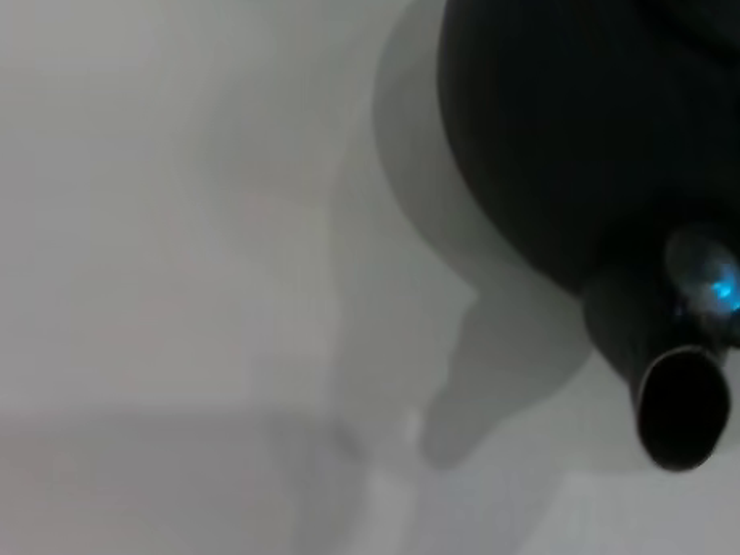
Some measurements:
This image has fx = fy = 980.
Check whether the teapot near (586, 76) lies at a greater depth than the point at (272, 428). No.
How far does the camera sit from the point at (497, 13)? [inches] Maybe 8.0 in.
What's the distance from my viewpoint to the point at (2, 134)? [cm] Depth: 26.0 cm.
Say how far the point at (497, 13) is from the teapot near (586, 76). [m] Somewhere around 0.026 m.
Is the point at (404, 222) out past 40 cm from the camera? No.
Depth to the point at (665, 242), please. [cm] Maybe 18.0 cm.
